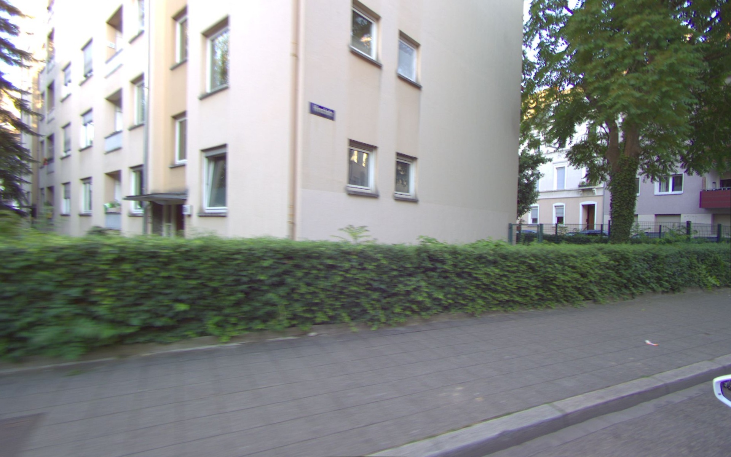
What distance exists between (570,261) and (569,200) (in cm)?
3083

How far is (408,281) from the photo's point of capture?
5501mm

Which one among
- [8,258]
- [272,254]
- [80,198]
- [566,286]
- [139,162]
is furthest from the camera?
[80,198]

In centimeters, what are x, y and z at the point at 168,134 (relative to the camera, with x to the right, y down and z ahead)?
(-595, -277, 1114)

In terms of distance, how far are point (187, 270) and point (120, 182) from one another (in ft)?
36.9

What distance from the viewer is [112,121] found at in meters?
14.7

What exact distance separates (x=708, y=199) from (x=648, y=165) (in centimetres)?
1378

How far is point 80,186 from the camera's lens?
1704 centimetres

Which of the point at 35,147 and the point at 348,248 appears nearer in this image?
the point at 348,248

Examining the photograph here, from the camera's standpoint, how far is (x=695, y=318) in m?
6.06

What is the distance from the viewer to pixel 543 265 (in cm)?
668

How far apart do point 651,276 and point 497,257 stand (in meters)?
4.85

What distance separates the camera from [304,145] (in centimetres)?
685

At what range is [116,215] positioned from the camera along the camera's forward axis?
1348cm

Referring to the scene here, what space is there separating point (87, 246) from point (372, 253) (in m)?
3.24

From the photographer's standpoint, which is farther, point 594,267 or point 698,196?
point 698,196

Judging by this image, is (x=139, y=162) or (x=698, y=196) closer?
(x=139, y=162)

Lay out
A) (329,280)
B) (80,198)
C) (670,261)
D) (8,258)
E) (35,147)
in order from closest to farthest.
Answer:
(8,258)
(329,280)
(670,261)
(80,198)
(35,147)

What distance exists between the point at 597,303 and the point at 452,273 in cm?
308

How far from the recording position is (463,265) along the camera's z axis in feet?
19.8

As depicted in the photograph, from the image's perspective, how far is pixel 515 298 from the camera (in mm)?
6600

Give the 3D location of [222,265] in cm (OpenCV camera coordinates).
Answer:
(-168, 38, 433)

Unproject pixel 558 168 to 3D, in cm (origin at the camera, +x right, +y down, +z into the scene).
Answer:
(1794, -566, 3531)
